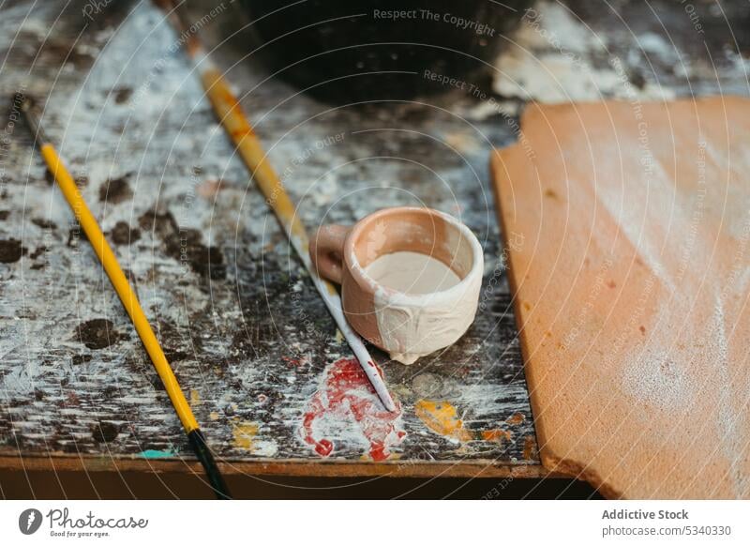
the rim of clay cup near (404, 295) z distance from camera: 399 mm.
the paintbrush near (126, 295) z distance from camera: 445 mm.
the ceramic mug handle near (329, 251) z distance from camera: 438 mm.
the unglazed pottery cup near (388, 304) z distance from camera: 401 mm.
the spot at (506, 384) z distance from camera: 427 mm.
